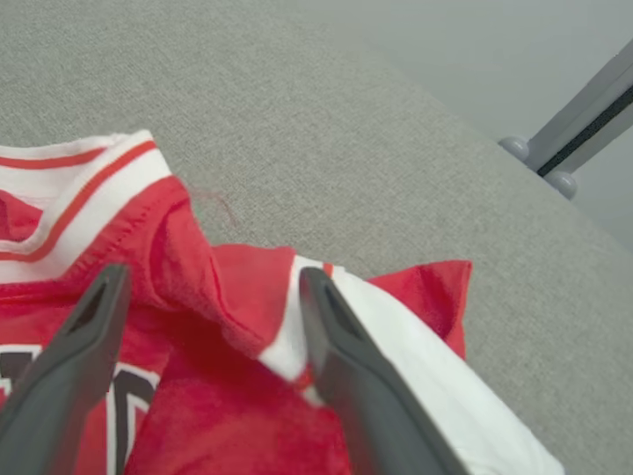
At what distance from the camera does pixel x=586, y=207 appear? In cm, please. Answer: about 59.3 cm
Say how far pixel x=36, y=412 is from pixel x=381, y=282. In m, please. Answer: about 0.152 m
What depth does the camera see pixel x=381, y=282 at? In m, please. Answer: about 0.193 m
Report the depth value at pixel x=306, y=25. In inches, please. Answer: about 14.0 in
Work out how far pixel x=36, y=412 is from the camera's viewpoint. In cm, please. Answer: about 5.8 cm
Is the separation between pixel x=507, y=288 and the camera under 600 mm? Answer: yes
